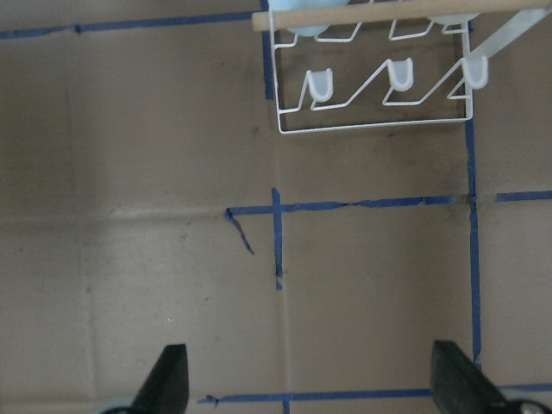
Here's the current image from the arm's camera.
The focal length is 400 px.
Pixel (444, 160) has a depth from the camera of 486 millimeters.
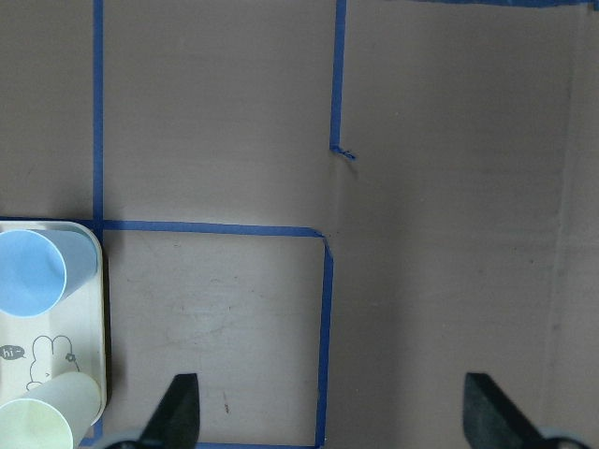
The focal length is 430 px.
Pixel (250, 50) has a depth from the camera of 433 millimeters.
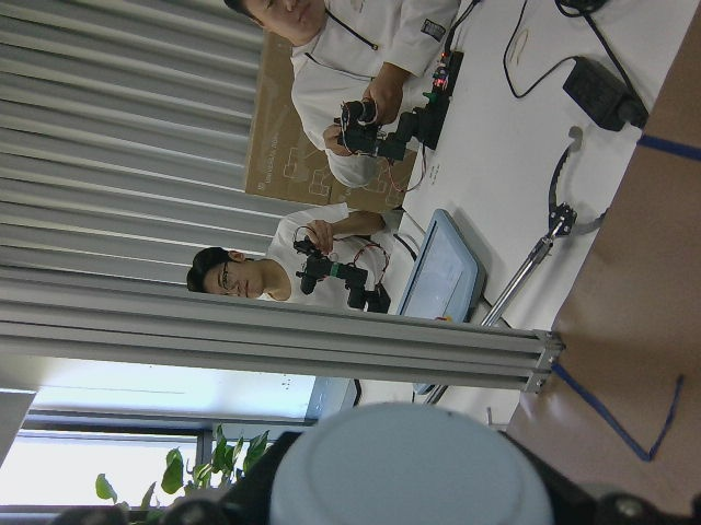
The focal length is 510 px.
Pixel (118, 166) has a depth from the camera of 3131 millimeters.
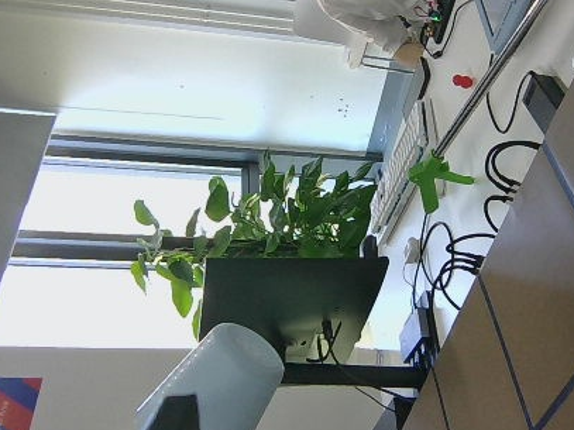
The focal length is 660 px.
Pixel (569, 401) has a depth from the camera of 677 millimeters.
